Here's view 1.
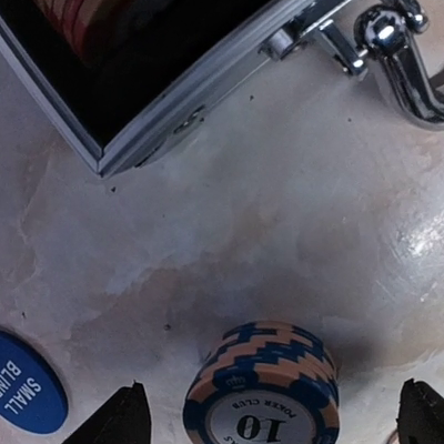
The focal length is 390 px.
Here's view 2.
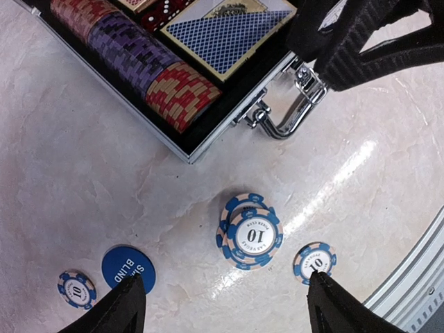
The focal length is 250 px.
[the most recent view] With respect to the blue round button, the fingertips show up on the right side of the frame.
